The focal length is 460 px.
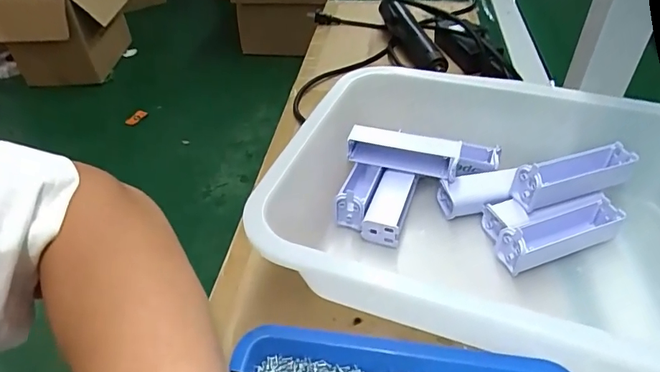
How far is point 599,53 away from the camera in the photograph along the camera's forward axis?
15.49 inches

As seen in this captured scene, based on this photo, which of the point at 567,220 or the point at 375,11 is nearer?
the point at 567,220

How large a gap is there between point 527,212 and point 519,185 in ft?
0.077

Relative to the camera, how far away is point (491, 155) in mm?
440

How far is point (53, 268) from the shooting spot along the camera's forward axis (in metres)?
0.236

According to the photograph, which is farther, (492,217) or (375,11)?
(375,11)

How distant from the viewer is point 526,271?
369 mm

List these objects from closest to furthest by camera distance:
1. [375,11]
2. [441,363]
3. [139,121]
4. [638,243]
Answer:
[441,363], [638,243], [375,11], [139,121]

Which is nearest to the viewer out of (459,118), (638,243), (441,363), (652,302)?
(441,363)

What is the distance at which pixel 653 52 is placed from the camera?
1.272 ft

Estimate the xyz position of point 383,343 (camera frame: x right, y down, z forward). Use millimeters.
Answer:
(36, 105, 307)

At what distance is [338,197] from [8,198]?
0.239m

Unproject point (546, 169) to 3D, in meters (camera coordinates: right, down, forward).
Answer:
(0.183, -0.014, 0.389)

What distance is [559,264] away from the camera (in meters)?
0.375

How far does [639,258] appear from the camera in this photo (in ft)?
1.221

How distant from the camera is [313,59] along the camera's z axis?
67.2cm

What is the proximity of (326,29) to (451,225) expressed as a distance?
466 mm

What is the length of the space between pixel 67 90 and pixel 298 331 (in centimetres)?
232.2

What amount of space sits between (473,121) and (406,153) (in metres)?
0.096

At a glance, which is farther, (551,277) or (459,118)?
(459,118)

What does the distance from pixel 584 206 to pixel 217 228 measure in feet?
4.564

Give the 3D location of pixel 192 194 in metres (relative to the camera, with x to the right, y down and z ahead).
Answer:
(-0.484, 0.032, 1.617)

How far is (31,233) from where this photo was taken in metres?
0.227
